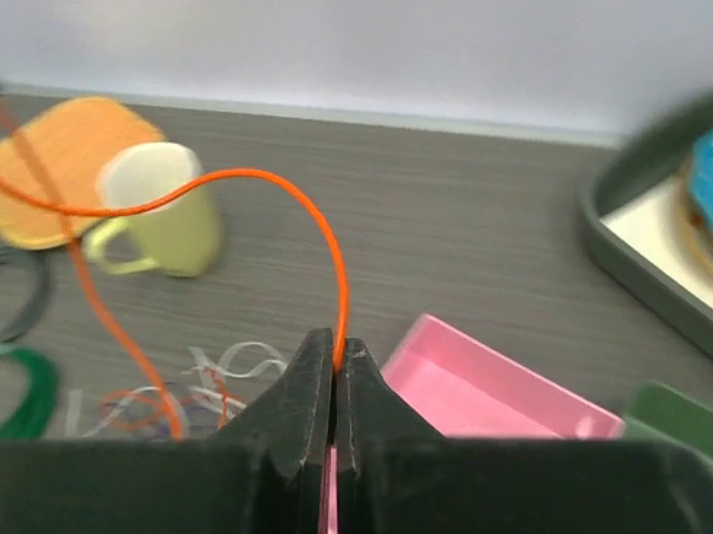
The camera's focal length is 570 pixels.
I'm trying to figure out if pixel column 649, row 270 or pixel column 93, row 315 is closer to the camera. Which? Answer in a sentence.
Of pixel column 93, row 315 and pixel column 649, row 270, the one nearer the lens is pixel column 649, row 270.

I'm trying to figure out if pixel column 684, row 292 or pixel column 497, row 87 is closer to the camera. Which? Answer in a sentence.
Of pixel column 497, row 87 and pixel column 684, row 292, the one nearer the lens is pixel column 684, row 292.

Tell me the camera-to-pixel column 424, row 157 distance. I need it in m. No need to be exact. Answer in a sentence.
Measured from the camera, pixel column 424, row 157 is 0.62 m away.

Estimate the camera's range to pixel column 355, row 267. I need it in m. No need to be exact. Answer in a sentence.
From the lens, pixel column 355, row 267 is about 0.54 m away.

